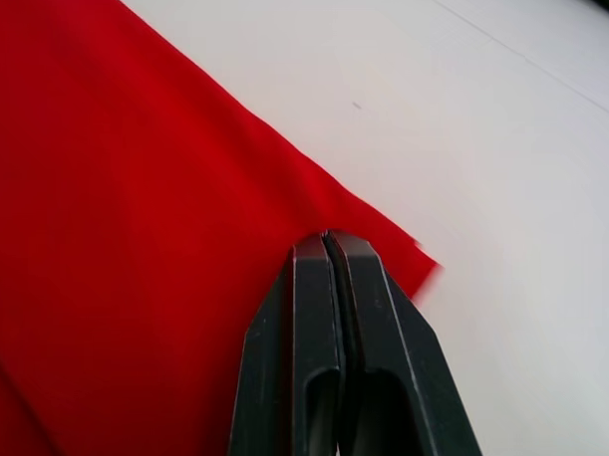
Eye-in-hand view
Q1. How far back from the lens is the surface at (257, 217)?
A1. 103 mm

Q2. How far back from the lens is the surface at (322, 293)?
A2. 65 mm

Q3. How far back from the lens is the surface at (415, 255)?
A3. 105 mm

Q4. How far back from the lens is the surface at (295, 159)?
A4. 113 mm

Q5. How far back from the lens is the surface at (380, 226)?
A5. 107 mm

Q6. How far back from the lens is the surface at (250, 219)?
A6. 103 mm

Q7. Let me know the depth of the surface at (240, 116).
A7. 118 mm

